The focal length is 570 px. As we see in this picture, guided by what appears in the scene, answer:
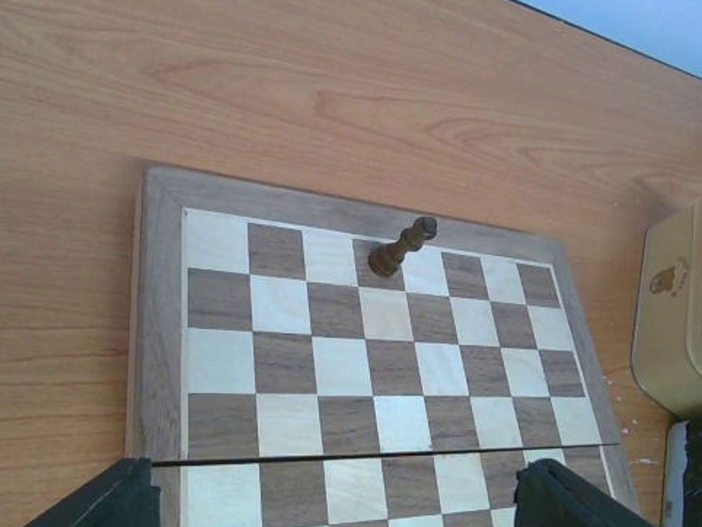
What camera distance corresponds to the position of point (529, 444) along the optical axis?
12.46 inches

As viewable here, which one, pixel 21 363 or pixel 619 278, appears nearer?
pixel 21 363

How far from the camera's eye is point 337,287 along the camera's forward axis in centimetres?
30.1

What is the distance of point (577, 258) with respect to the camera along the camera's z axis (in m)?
0.454

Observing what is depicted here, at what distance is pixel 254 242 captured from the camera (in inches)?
11.36

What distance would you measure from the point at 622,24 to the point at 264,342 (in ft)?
1.998

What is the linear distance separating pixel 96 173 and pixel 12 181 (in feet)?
0.129

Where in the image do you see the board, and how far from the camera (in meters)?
[160,318], 0.248 meters

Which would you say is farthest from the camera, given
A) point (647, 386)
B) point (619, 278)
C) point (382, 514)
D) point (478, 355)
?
point (619, 278)

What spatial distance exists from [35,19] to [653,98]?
1.991ft

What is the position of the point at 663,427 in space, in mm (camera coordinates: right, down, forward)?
(229, 120, 418)

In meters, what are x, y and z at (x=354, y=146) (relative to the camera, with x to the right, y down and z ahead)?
(0.002, -0.079, 0.390)

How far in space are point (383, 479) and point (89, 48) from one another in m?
0.284

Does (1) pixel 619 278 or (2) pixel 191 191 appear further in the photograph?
(1) pixel 619 278

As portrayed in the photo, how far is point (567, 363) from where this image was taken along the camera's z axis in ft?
1.180

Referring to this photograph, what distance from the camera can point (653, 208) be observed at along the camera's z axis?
0.543 meters

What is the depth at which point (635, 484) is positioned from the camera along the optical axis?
38.0 cm

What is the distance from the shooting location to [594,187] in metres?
0.510
